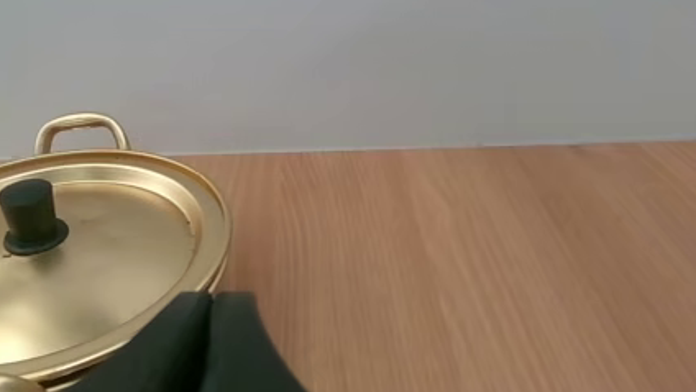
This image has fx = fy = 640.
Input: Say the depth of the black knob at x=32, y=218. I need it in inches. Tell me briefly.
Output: The black knob at x=32, y=218 lies at roughly 10.2 inches from the camera.
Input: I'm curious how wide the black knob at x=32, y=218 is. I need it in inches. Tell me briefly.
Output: Edge to edge, the black knob at x=32, y=218 spans 0.8 inches.
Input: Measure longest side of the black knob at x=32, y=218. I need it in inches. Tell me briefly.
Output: Taking its longest dimension, the black knob at x=32, y=218 measures about 1.2 inches.
